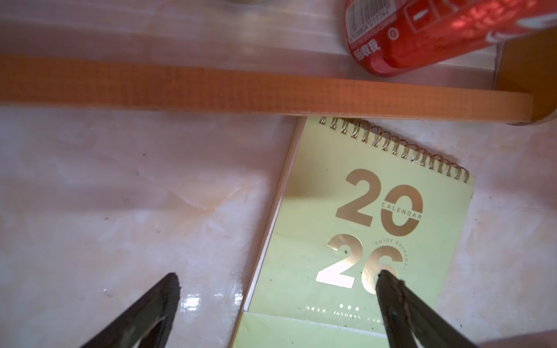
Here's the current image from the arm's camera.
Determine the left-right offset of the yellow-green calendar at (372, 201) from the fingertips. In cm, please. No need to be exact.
right: 7 centimeters
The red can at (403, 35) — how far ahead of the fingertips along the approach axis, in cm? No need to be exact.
5 centimeters
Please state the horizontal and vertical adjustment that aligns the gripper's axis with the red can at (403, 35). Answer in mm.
right: 61 millimeters / up: 100 millimeters
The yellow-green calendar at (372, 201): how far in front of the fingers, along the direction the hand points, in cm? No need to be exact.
6 centimeters
